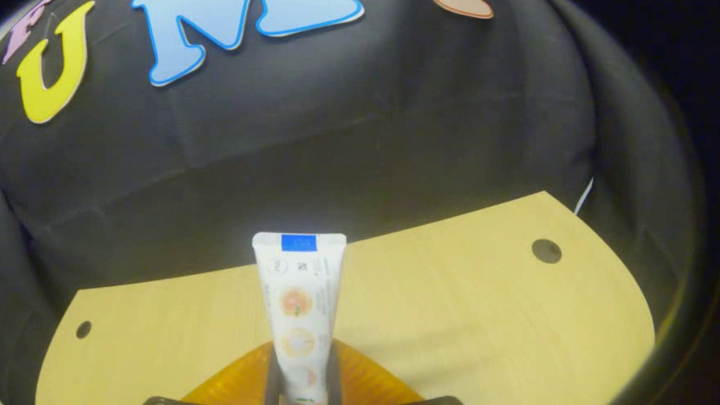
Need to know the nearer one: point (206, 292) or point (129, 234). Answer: It's point (206, 292).
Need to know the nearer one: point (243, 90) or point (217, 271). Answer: It's point (243, 90).
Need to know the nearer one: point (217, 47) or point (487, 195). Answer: It's point (217, 47).
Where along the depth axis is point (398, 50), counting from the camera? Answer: I'd say 338 mm.
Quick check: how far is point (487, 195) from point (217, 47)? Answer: Around 579 mm, point to point.
